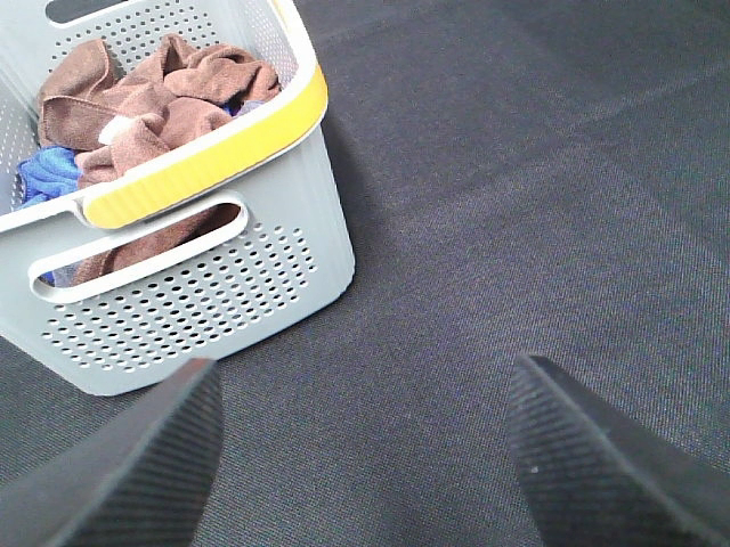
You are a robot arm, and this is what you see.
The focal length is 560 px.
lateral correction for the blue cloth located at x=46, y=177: Left 25.7cm.
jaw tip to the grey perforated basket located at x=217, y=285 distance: 26.0cm.
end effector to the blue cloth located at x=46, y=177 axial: 36.4cm.
